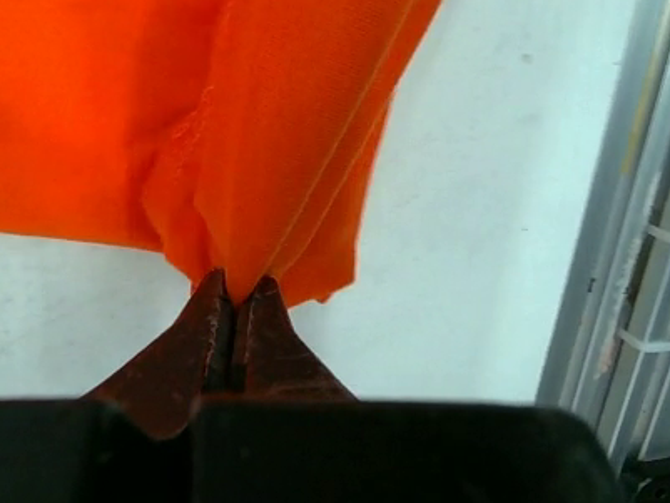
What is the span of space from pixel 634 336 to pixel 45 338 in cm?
23.2

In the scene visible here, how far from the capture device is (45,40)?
0.153m

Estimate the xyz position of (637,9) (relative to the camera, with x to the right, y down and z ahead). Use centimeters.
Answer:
(9.6, -7.7, 21.3)

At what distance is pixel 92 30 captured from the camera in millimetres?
156

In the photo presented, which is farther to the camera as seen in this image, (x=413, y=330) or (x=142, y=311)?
(x=413, y=330)

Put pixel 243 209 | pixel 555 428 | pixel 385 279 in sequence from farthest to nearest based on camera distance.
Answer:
1. pixel 385 279
2. pixel 243 209
3. pixel 555 428

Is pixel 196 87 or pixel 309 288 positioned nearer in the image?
pixel 196 87

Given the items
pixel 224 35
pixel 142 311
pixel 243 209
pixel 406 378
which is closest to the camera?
pixel 243 209

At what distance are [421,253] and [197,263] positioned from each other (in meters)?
0.086

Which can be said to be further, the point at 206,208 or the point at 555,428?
the point at 206,208

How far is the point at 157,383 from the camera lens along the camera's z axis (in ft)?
0.280

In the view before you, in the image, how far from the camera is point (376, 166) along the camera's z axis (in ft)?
0.672

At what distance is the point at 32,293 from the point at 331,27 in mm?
116

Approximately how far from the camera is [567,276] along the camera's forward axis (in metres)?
0.252

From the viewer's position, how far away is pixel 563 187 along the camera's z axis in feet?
0.763

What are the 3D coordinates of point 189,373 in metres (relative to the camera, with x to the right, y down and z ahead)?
(-0.020, 0.017, 0.089)

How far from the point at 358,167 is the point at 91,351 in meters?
0.099

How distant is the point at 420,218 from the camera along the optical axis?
0.218 metres

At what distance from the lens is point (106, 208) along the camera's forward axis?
17.6 centimetres

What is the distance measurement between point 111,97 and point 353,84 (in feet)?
0.219

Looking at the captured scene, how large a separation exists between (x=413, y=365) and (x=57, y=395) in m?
0.123

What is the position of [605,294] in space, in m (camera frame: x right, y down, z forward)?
(0.110, 0.018, 0.282)

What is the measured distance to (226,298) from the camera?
12.7 centimetres
